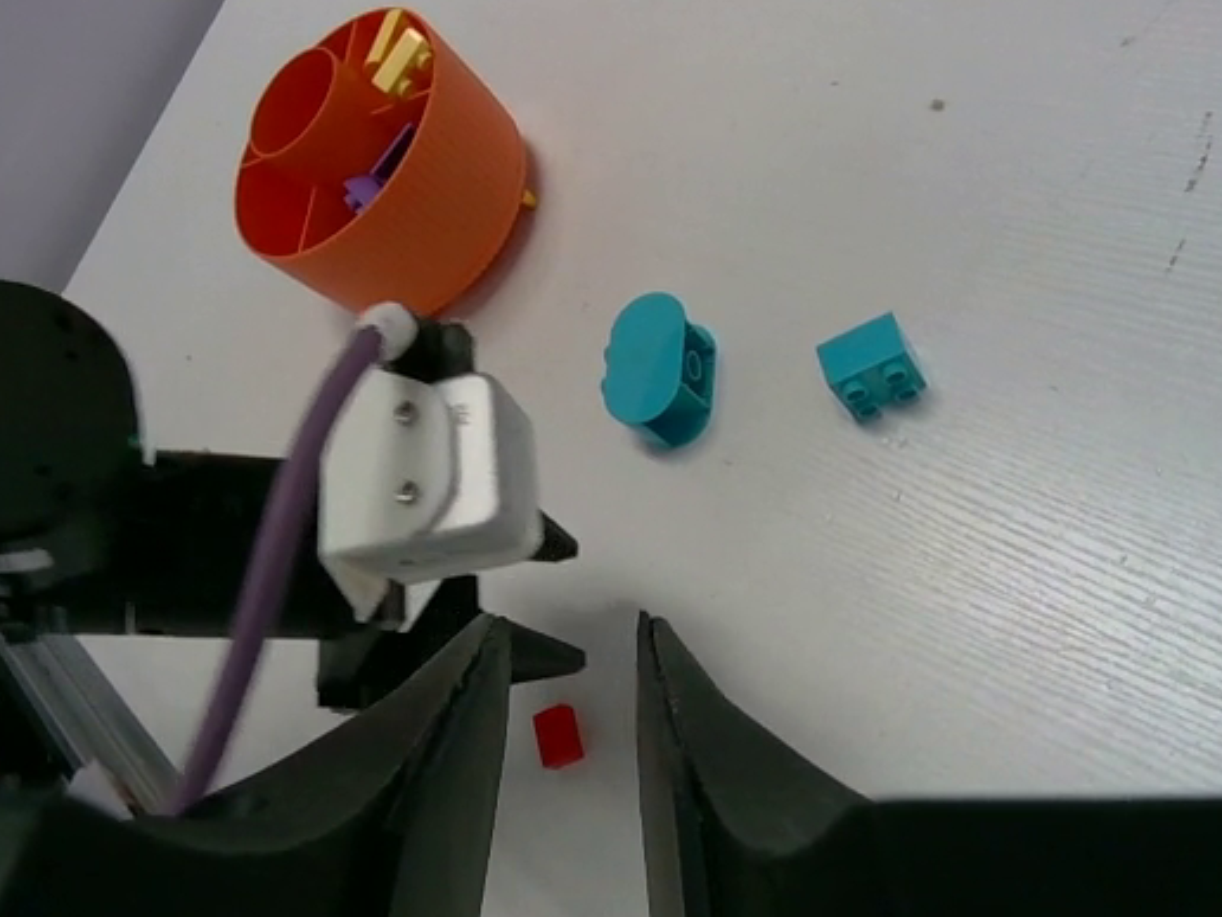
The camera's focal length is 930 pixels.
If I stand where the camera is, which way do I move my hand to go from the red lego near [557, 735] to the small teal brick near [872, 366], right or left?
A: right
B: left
A
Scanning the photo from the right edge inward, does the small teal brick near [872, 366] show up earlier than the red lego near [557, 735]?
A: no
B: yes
B
